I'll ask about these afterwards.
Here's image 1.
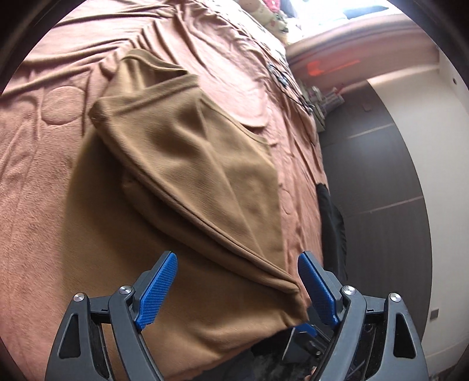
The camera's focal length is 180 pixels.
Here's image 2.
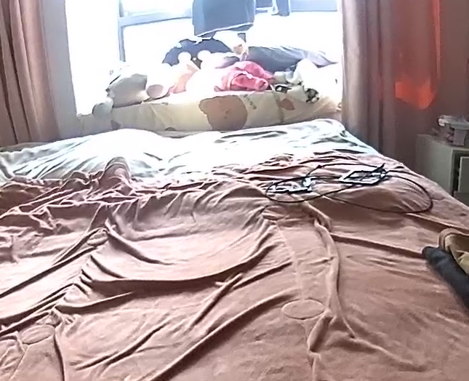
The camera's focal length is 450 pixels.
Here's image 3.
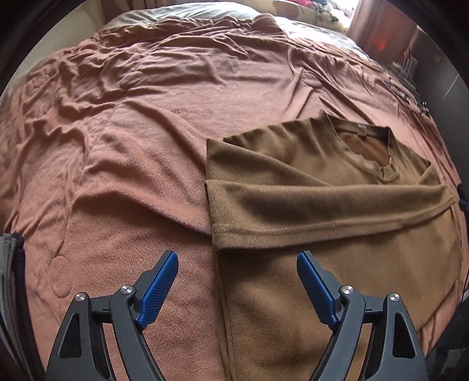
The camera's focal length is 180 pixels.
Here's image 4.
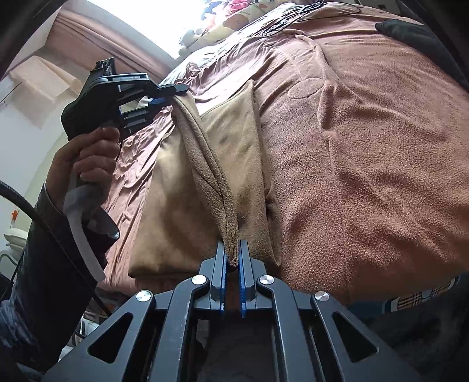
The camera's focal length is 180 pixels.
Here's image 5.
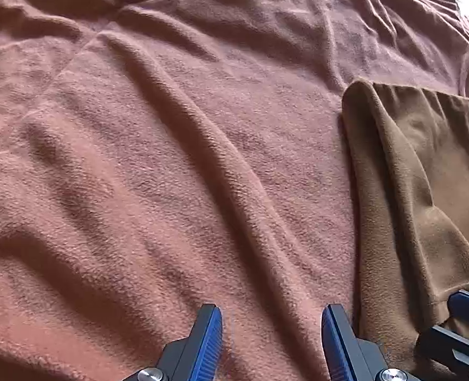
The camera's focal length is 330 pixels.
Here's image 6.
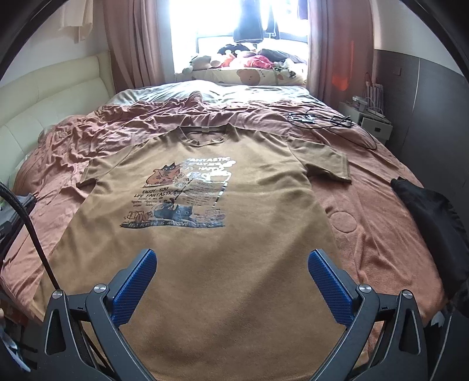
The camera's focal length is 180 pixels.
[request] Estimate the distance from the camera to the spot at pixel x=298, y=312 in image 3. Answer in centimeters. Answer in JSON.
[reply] {"result_cm": 12.5}
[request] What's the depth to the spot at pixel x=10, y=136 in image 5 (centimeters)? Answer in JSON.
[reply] {"result_cm": 15.4}
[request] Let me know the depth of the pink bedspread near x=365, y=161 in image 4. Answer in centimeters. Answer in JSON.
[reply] {"result_cm": 12.7}
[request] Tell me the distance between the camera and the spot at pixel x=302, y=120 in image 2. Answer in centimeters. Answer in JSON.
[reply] {"result_cm": 177.0}
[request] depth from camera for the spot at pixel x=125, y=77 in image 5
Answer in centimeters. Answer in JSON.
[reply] {"result_cm": 19.6}
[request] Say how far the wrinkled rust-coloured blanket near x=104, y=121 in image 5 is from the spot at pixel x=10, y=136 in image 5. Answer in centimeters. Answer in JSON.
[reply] {"result_cm": 5.6}
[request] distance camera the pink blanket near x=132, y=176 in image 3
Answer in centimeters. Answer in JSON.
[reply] {"result_cm": 17.8}
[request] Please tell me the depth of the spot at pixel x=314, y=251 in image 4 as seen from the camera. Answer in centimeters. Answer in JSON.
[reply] {"result_cm": 12.7}
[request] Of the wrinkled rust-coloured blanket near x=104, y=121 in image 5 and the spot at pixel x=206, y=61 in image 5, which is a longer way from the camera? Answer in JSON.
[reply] {"result": "spot at pixel x=206, y=61 in image 5"}
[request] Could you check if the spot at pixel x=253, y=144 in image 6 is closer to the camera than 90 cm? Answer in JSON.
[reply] {"result": true}
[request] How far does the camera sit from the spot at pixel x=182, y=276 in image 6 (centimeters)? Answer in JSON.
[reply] {"result_cm": 22.3}
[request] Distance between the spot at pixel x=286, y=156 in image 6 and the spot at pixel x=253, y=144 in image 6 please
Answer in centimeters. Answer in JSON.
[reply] {"result_cm": 10.2}
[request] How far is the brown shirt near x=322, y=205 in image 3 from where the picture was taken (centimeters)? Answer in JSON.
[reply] {"result_cm": 15.1}
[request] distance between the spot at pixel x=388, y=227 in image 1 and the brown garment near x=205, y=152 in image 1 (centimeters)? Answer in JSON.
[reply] {"result_cm": 152.3}
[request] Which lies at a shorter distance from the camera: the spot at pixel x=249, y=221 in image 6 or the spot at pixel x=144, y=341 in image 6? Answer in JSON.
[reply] {"result": "spot at pixel x=144, y=341 in image 6"}
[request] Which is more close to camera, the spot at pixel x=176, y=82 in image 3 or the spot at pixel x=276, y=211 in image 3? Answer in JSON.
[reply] {"result": "spot at pixel x=276, y=211 in image 3"}
